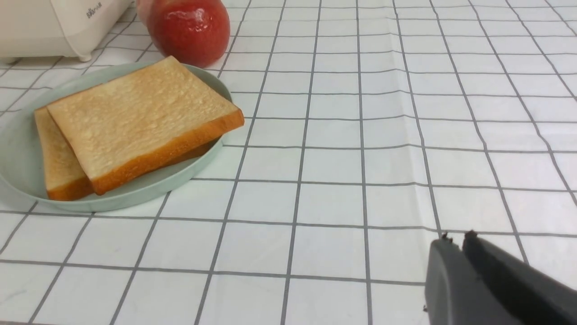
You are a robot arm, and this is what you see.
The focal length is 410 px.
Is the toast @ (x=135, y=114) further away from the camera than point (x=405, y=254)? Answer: yep
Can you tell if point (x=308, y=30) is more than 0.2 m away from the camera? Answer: yep
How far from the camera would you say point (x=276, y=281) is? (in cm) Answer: roughly 24.4 cm
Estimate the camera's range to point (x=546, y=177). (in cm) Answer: roughly 28.6 cm
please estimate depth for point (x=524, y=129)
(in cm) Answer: roughly 32.4 cm
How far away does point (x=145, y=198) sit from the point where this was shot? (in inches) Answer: roughly 11.6 in
